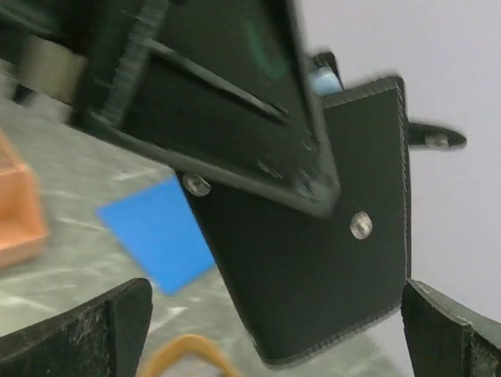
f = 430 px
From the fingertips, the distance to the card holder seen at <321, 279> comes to 18 millimeters.
